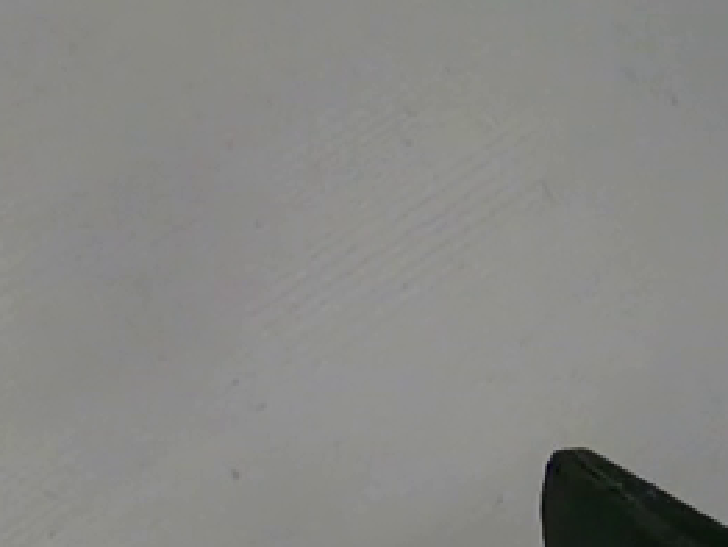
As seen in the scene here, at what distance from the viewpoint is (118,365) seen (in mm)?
292

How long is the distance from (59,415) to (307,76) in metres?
0.122

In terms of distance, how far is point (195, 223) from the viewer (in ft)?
1.003

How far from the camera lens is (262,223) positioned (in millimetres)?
311

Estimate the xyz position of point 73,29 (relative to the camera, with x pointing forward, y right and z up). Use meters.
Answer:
(0.305, -0.082, 0.069)

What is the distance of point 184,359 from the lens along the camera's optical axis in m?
0.298

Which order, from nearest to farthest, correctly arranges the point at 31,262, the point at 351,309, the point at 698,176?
the point at 31,262
the point at 351,309
the point at 698,176

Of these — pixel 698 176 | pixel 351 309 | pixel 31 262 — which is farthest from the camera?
pixel 698 176

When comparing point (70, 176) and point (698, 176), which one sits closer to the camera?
point (70, 176)

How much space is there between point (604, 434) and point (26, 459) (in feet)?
0.553

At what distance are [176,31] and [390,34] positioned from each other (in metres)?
0.064

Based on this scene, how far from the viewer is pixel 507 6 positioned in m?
0.346

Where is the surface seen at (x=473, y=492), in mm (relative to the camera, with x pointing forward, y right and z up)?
(315, 31, -63)

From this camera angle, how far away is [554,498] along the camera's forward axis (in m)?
0.146

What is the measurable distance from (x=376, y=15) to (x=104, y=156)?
93 millimetres

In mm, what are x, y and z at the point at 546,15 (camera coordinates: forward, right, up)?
(349, 55, 80)

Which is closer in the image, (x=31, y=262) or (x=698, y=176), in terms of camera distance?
(x=31, y=262)

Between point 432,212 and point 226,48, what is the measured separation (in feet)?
0.252

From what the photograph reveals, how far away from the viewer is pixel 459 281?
0.325 metres

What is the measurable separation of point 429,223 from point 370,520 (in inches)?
3.48

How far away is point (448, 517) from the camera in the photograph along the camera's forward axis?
0.312m

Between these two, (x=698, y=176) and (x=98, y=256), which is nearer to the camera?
(x=98, y=256)

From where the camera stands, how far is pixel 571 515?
13.8cm
